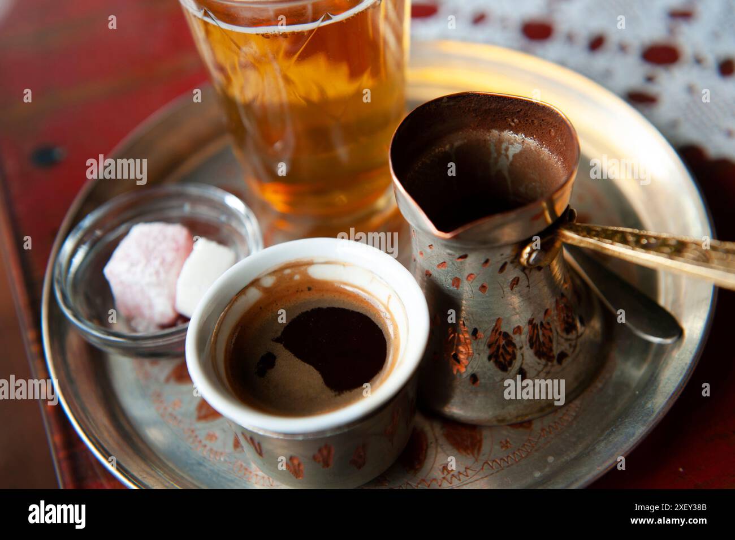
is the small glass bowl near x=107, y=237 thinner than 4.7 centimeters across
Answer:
No.
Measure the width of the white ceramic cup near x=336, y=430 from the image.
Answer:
~6.6 centimeters.
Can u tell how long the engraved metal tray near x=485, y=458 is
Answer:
~20.8 centimeters.
